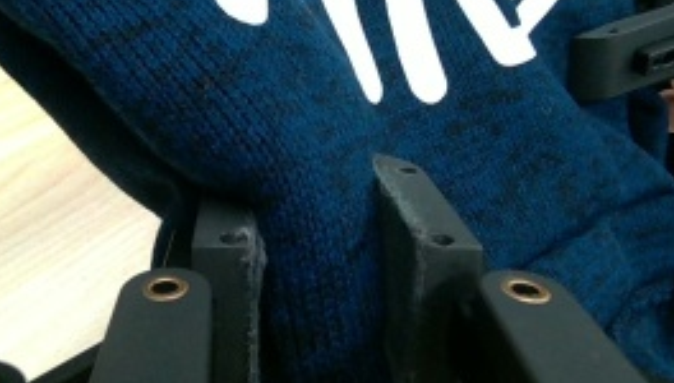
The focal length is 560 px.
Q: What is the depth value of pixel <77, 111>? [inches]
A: 3.5in
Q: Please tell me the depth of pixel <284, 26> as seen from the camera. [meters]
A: 0.087m
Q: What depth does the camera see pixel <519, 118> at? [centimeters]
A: 15.1cm
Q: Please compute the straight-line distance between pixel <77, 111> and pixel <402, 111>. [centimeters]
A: 6.8cm
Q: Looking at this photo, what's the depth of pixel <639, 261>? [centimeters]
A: 18.8cm
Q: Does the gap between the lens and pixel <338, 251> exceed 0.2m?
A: No
